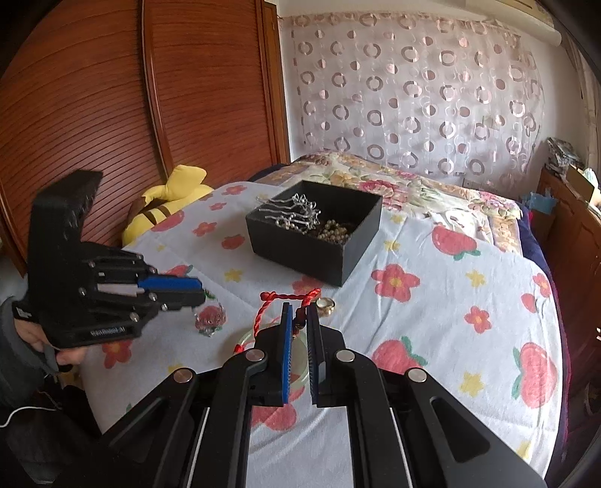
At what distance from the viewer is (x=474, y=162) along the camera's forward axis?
1.403m

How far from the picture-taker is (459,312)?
0.642ft

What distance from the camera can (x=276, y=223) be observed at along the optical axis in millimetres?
308

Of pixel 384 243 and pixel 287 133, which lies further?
pixel 287 133

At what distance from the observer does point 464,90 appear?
43.30 inches

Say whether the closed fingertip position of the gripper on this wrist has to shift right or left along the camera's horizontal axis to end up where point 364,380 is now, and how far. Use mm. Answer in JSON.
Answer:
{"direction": "right", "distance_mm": 20}

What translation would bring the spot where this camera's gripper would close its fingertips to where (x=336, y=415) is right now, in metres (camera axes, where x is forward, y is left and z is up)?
(0.012, -0.027, -0.085)

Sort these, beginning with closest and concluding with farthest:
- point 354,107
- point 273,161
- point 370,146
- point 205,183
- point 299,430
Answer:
point 299,430, point 205,183, point 273,161, point 354,107, point 370,146

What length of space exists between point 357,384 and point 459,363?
166mm

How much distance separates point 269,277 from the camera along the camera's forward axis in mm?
266

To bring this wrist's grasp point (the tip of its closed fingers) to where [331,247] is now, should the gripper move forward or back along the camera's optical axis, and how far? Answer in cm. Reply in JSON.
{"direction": "forward", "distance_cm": 8.6}

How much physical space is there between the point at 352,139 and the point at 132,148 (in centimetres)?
181.3

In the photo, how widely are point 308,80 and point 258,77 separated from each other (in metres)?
1.029

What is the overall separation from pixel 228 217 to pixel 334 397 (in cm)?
36.9

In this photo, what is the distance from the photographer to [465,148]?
4.552ft

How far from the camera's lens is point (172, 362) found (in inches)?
7.11

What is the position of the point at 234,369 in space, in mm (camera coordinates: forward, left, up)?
(68, 22, -39)

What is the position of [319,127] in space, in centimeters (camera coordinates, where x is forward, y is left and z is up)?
(200.0, -19.1, 121.7)

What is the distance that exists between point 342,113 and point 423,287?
205.7 cm

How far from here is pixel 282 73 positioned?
5.783ft

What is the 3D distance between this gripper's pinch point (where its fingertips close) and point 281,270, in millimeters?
146

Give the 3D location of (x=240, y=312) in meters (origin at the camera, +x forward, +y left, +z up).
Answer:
(0.228, 0.061, -0.061)

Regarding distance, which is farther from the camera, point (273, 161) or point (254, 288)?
point (273, 161)

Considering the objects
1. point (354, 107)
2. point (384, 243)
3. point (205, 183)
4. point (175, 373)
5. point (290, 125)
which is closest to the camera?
point (175, 373)

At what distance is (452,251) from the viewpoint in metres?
0.271

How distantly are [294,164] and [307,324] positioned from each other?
1346 millimetres

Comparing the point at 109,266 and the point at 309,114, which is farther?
the point at 309,114
